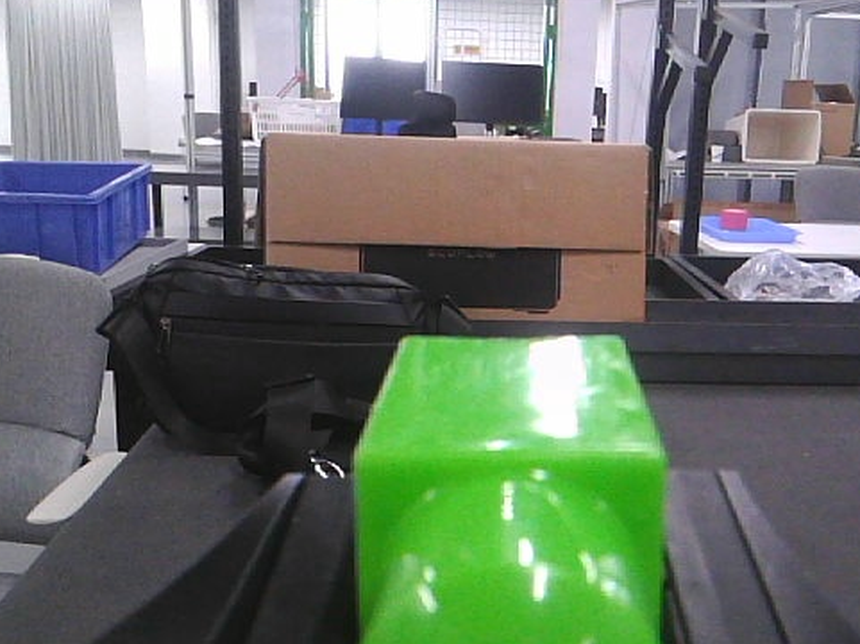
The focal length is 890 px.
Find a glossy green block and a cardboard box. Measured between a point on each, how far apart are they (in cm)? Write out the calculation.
Glossy green block: at (512, 408), depth ≈ 9.2 cm
Cardboard box: at (453, 220), depth ≈ 104.0 cm
Offset across the image ≈ 9.6 cm
Depth offset = 104.0 − 9.2 = 94.8 cm
Straight-line distance = √(offset across the image² + depth offset²) = √(9.6² + 94.8²) = 95.3 cm
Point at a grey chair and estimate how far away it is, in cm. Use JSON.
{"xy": [15, 372], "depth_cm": 123.4}
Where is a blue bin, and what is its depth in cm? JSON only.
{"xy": [50, 208], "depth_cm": 151.6}
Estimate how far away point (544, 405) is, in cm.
9.3
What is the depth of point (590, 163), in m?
1.044
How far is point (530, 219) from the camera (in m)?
1.046
